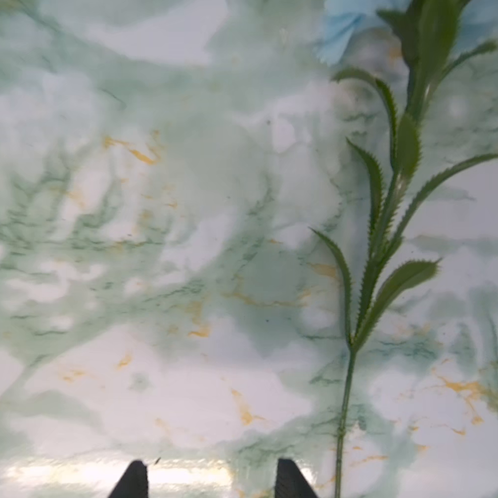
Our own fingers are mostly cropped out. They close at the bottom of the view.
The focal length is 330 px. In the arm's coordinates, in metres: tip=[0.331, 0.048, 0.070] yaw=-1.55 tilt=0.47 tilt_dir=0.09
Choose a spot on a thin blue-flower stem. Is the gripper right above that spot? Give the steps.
Thin blue-flower stem: pixel (373, 287)
Going straight down, the gripper lands at: (208, 405)
Offset right in the image ≈ 0.073 m
Offset up in the image ≈ 0.052 m
Image right, in the arm's axes = (cos(yaw), sin(yaw)) = (cos(-1.55), sin(-1.55)) = (0.021, -1.000)
Image up, in the arm's axes = (-sin(yaw), cos(yaw)) = (1.000, 0.021)
Move = offset right × image right + offset up × image up = 0.073 × (0.021, -1.000) + 0.052 × (1.000, 0.021) = (0.054, -0.072) m
Target = tip + move = (0.331, 0.048) + (0.054, -0.072) = (0.385, -0.024) m
Length of the move = √(0.054² + (-0.072)²) = 0.090 m
Lined up (within 0.02 m)? 0.090 ≥ 0.02, so no
